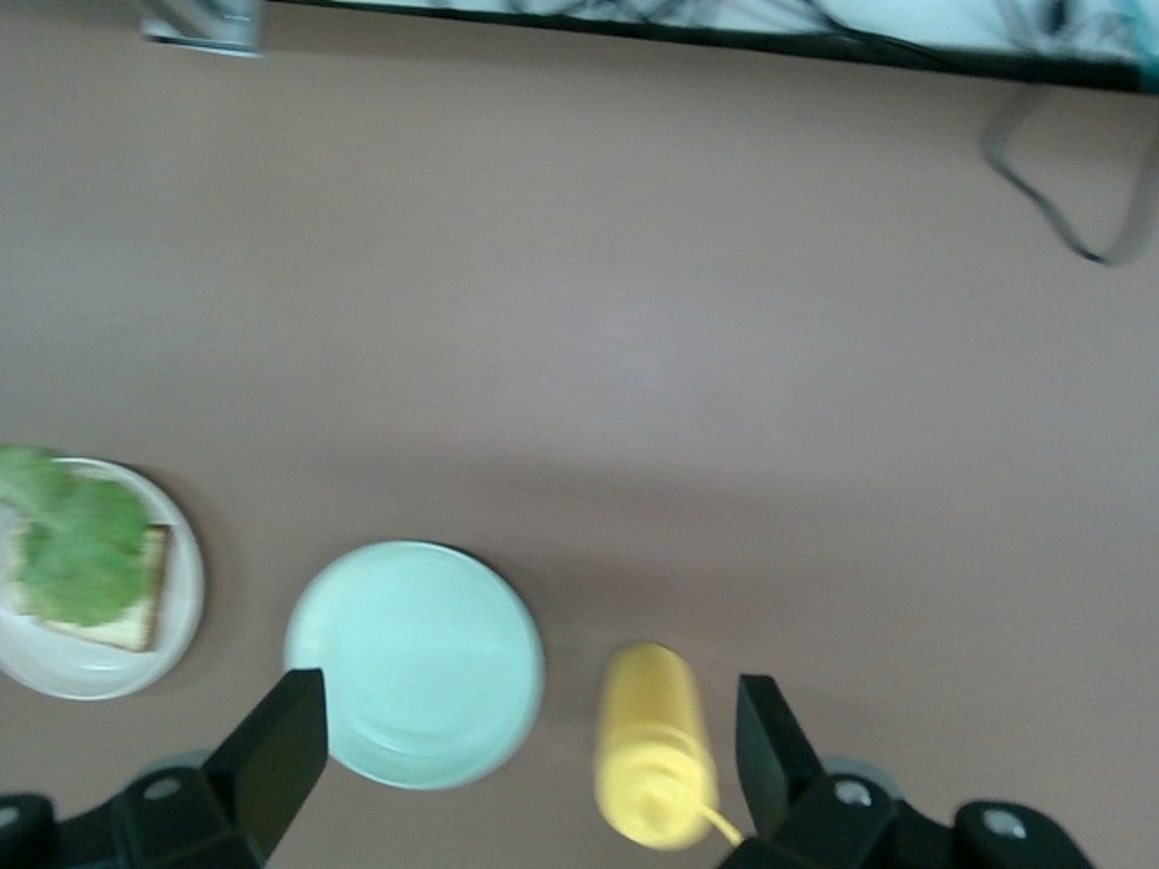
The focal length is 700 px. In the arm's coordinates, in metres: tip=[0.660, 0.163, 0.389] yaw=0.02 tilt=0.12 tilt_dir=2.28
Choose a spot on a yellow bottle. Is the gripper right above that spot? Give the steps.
Yellow bottle: at (654, 761)
Going straight down, the gripper lands at: (603, 499)
Gap right in the picture ≈ 0.032 m
Gap up in the picture ≈ -0.129 m
Picture right, in the arm's axes = (cos(yaw), sin(yaw)) = (cos(0.02), sin(0.02)) = (1.000, 0.020)
Picture up, in the arm's axes = (-sin(yaw), cos(yaw)) = (-0.020, 1.000)
Move = gap right × picture right + gap up × picture up = 0.032 × (1.000, 0.020) + (-0.129) × (-0.020, 1.000) = (0.035, -0.128) m
Target = tip + move = (0.660, 0.163) + (0.035, -0.128) = (0.695, 0.035) m
Distance to move = √(0.035² + (-0.128)²) = 0.133 m
Lined up (within 0.02 m)? 0.133 ≥ 0.02, so no
